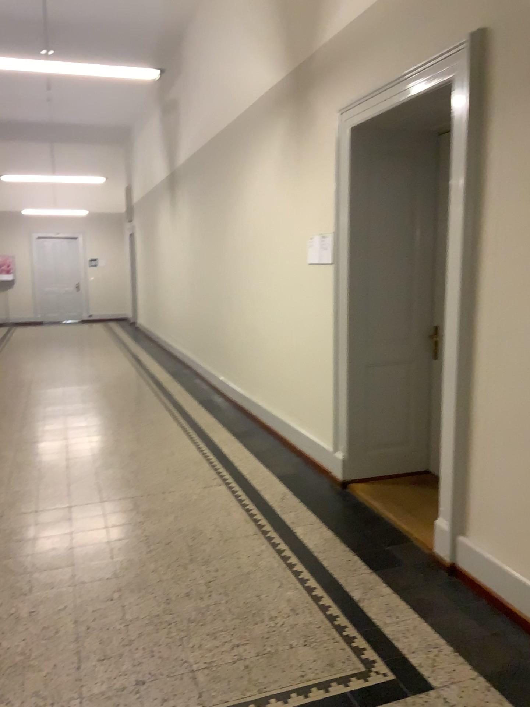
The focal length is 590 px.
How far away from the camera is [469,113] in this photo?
265 cm

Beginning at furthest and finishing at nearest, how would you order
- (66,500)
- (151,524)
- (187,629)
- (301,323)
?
(301,323), (66,500), (151,524), (187,629)

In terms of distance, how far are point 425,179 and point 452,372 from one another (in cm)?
166

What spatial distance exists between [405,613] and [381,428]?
5.28 ft

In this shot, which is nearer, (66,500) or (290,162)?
(66,500)

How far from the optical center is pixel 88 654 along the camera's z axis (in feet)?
7.54

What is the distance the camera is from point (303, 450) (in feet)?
15.0

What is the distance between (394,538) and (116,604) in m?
1.50

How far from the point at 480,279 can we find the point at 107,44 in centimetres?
316

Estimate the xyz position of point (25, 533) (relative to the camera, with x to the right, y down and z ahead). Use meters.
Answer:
(-1.36, 1.07, 3.35)

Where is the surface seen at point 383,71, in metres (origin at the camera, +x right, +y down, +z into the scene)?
(0.68, -1.55, 3.34)

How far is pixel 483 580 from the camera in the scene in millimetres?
2699

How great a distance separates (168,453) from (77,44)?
3.01 meters

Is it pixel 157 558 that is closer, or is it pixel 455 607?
pixel 455 607

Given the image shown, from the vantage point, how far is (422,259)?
13.1ft

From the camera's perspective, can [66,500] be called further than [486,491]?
Yes

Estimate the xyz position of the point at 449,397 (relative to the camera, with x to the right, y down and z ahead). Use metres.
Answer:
(0.89, 0.25, 2.82)

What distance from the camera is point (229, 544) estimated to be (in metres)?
3.19

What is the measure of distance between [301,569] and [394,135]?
8.77 feet

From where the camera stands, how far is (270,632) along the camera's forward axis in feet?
7.95

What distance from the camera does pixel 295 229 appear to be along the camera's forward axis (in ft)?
15.3

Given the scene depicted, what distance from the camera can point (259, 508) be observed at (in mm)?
3643

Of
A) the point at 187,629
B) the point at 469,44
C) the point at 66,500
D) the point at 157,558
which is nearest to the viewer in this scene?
the point at 187,629
